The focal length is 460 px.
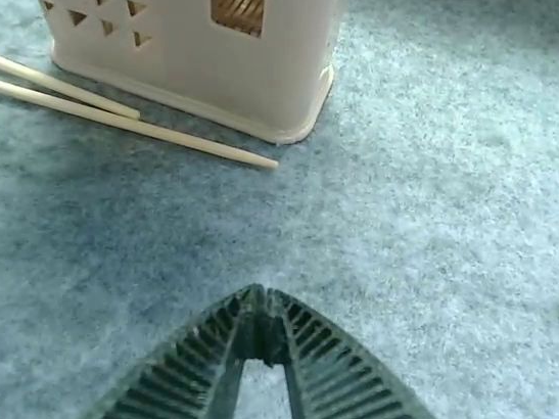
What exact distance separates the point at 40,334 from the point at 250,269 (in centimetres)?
8.0

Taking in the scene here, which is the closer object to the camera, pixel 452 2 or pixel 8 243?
pixel 8 243

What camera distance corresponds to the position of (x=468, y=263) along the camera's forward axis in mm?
208

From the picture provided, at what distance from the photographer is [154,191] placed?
208 mm

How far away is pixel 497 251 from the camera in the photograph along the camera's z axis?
0.21 m

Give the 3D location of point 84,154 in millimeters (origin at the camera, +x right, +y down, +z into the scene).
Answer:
(-89, -25, 214)

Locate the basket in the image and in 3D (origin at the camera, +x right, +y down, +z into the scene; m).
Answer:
(182,27), at (-0.041, -0.078, 0.199)

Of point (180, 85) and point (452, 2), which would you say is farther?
point (452, 2)

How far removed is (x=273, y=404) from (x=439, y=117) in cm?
17.9

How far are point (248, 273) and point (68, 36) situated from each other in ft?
0.48

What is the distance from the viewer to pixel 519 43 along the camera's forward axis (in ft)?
1.01

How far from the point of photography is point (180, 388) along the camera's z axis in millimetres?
89

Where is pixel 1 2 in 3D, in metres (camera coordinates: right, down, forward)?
(-0.155, -0.116, 0.262)

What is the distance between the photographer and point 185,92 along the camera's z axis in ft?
0.76

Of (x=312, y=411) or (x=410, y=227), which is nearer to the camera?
(x=312, y=411)

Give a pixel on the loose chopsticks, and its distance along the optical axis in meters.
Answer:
[110,113], 0.224 meters

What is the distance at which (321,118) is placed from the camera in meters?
0.25

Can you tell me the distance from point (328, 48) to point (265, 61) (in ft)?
0.11

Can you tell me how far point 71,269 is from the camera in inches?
7.25
